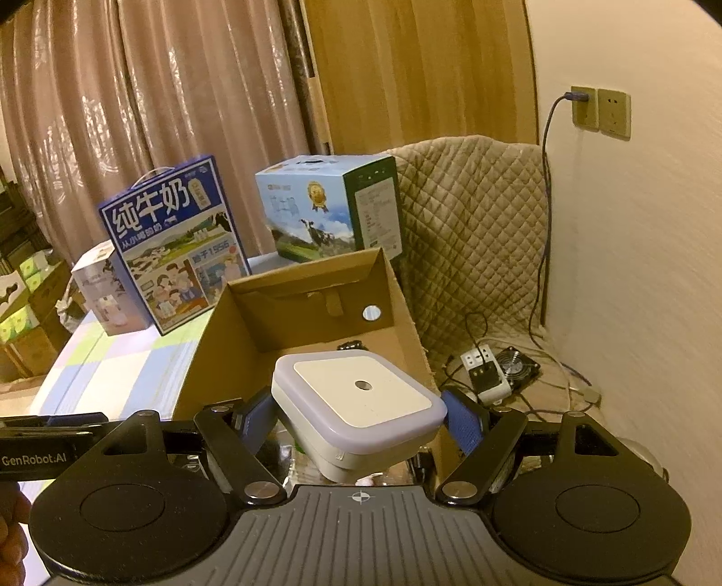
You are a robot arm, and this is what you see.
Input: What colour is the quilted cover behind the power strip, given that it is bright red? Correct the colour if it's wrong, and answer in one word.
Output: Beige
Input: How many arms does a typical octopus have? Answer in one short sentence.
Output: A typical octopus has eight arms.
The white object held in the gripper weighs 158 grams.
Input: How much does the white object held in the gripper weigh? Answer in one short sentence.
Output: The white object held in the gripper weighs 158 grams.
Input: From the camera, how far is pixel (86, 165)? I need it in millimeters. No need to be exact.
Output: 1189 millimeters
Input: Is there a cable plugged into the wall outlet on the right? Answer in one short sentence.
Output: Yes, a dark cable is plugged into the wall outlet.
Input: Depth to the square white night-light at pixel (359, 406), please. I need it in millimeters. No need to be exact.
Output: 110 millimeters
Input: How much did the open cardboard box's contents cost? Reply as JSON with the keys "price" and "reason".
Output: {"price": null, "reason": "The photo doesn't show what the contents cost."}
